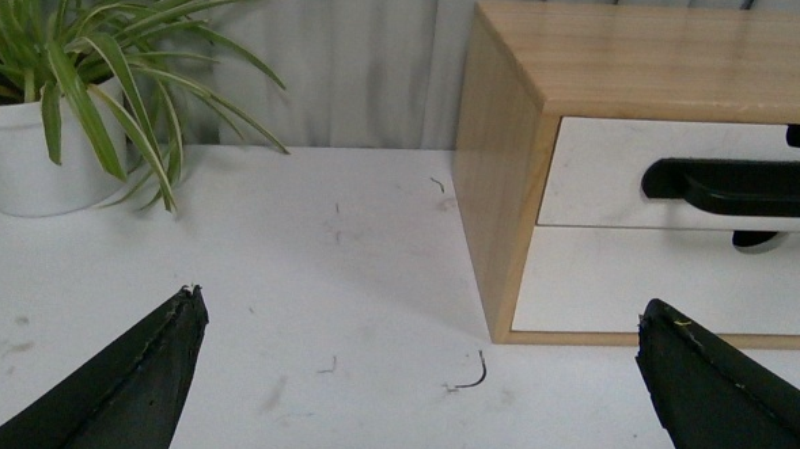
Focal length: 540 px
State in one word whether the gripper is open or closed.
Open
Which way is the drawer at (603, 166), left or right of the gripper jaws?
right
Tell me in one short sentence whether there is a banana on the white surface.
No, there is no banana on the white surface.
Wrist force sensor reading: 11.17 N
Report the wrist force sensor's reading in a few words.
11.17 N
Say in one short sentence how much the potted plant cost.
I can't tell the plant's price from a photo.
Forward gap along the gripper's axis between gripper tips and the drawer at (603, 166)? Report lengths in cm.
22.2
